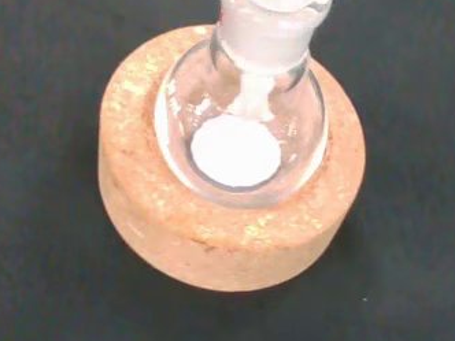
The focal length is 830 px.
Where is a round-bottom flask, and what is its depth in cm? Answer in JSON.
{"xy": [241, 125], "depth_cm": 23.2}
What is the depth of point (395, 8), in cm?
32.5
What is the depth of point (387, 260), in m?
0.278
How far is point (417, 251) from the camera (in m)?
0.283
